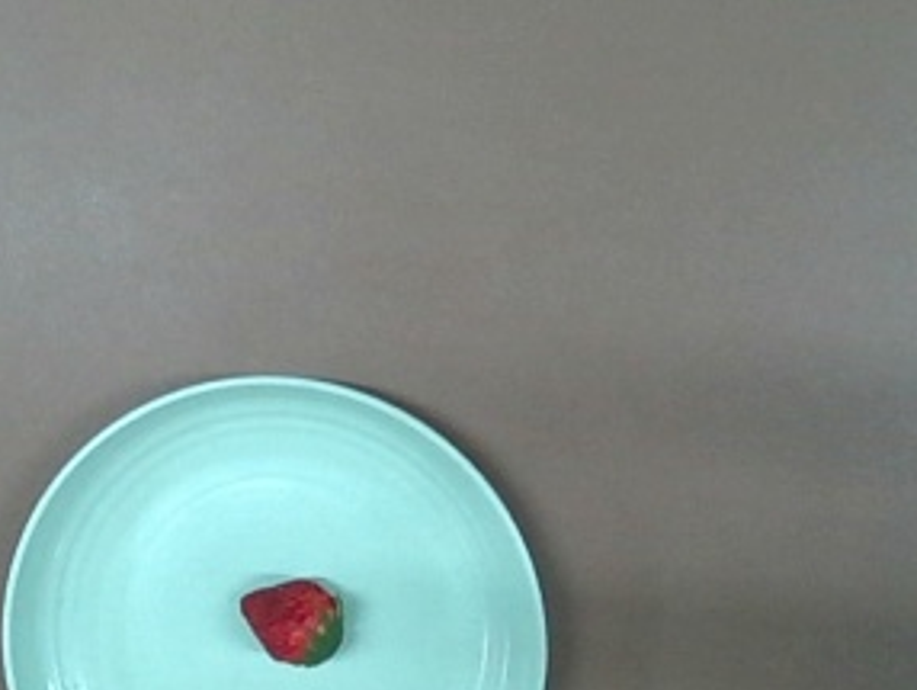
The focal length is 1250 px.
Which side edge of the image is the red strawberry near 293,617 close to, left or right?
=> left
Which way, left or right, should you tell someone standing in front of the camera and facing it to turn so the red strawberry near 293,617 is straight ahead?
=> right
